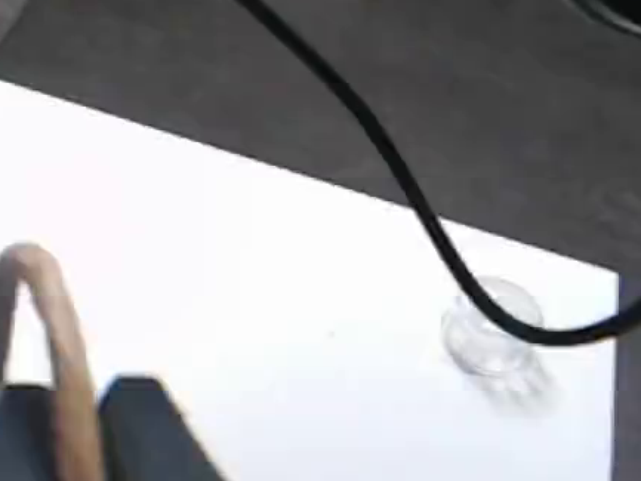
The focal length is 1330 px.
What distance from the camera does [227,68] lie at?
2.075 metres

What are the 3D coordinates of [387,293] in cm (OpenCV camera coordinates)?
(3.3, 2.7, 70.1)

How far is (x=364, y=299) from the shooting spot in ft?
2.275

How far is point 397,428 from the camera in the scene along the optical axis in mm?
640

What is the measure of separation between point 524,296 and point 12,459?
629mm

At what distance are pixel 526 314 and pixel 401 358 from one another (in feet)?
0.240

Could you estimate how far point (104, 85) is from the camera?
1.976 m

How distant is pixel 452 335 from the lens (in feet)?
2.260

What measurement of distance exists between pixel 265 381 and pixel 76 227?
0.129 metres

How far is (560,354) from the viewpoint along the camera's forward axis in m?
0.702

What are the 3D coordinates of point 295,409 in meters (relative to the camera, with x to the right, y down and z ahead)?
(-0.012, 0.078, 0.632)

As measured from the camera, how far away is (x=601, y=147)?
2.150 meters

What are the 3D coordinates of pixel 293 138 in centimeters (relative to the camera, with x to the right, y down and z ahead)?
(-3.8, -15.1, 199.5)

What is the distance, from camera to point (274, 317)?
670 mm

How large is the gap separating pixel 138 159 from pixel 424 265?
0.162 metres

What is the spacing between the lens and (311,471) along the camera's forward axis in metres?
0.610
